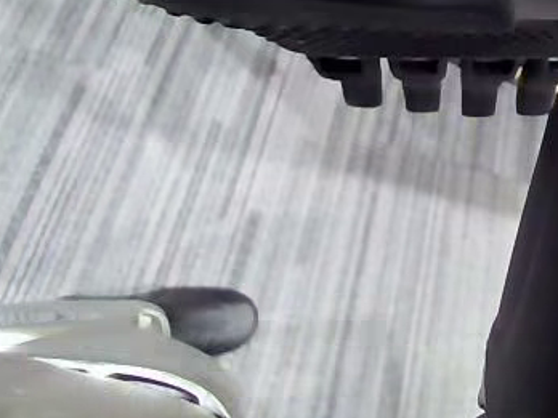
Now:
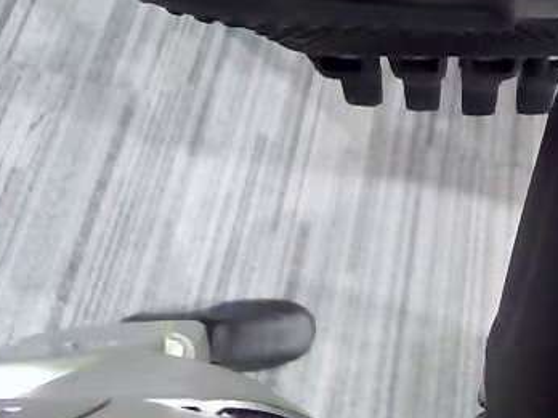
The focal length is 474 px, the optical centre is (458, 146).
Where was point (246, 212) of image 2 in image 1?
[194, 197]
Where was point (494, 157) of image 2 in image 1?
[455, 158]
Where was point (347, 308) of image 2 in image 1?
[293, 301]
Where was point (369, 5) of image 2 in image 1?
on the gripper
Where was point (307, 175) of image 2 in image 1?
[261, 164]
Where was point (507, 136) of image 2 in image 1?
[470, 138]
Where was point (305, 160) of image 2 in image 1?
[260, 149]
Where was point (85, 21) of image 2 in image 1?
out of view
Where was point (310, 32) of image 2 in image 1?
on the gripper
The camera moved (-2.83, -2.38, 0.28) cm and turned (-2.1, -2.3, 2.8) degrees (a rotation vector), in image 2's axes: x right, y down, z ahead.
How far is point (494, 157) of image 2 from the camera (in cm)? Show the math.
In image 1: (455, 158)
Lens distortion: small
Without the rotation = (455, 158) rotated by (2.1, 2.3, -2.8) degrees = (474, 140)
Shift in x = 474 - 494 = -20 px
Pixels from centre = 474 - 458 = 16 px
Depth = (focal length * move right - pixels from centre * move ahead) / shift = (474 * (-2.83) - 16 * 0.28) / (-20) = (-1341.42 - 4.48) / (-20) = -1345.9 / (-20) = 67.3 cm
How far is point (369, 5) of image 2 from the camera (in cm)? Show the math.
In image 1: it moves with the camera, so can't triangulate
Estimated depth ~ 6.0 cm
